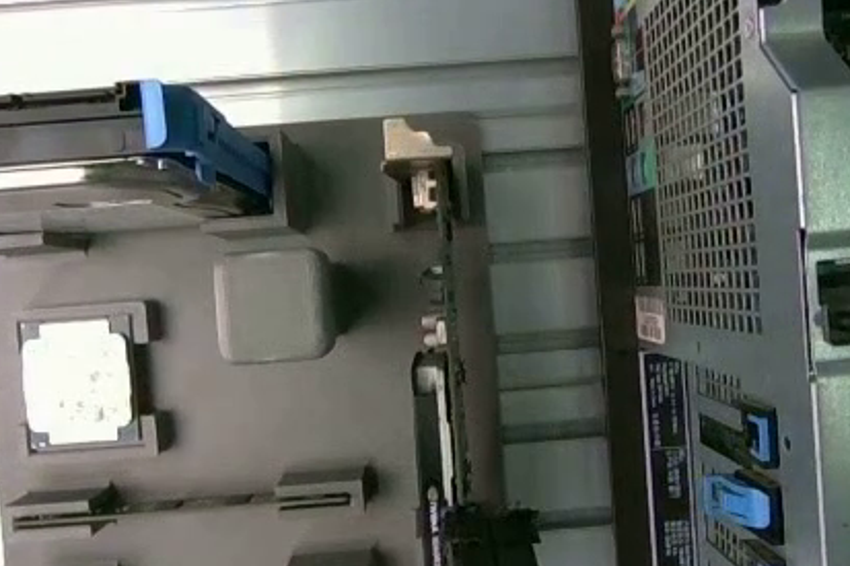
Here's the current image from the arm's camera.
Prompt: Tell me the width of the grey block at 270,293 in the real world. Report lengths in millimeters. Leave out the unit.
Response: 30

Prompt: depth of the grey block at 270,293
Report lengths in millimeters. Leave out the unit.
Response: 207

